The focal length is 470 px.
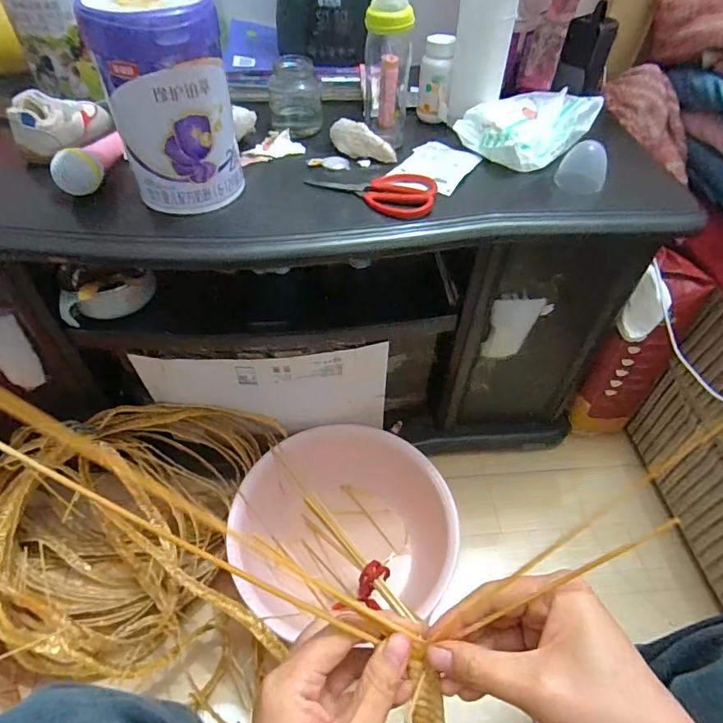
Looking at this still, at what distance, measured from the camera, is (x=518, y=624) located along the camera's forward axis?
288mm

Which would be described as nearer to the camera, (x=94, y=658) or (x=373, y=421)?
(x=94, y=658)

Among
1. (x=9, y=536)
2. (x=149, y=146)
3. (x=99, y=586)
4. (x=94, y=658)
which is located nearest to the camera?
(x=149, y=146)

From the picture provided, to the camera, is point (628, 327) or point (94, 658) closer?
point (94, 658)

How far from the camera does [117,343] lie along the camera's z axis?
71.6cm

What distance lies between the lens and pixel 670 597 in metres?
0.822

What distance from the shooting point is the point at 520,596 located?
0.886ft

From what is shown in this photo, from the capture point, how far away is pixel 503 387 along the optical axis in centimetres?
86.7

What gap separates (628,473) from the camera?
2.990ft

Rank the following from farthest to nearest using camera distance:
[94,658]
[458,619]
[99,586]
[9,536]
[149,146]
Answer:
1. [99,586]
2. [9,536]
3. [94,658]
4. [149,146]
5. [458,619]

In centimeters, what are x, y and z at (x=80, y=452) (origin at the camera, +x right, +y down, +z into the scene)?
(-46.1, 14.9, 77.4)

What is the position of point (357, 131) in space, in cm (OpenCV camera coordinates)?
(-0.5, -30.4, 62.3)

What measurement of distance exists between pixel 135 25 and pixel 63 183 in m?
0.203

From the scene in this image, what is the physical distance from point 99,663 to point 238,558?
0.677ft

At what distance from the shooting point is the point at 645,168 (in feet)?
2.275

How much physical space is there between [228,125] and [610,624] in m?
0.561

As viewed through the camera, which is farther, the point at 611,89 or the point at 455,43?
the point at 611,89

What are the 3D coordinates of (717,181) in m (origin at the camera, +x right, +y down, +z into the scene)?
(0.565, -0.285, 0.749)

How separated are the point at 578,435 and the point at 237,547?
2.204 ft

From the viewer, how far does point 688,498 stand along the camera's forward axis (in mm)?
840

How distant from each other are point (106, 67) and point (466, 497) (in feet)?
2.728

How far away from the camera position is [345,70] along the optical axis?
0.731 m

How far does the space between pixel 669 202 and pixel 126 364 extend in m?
0.822
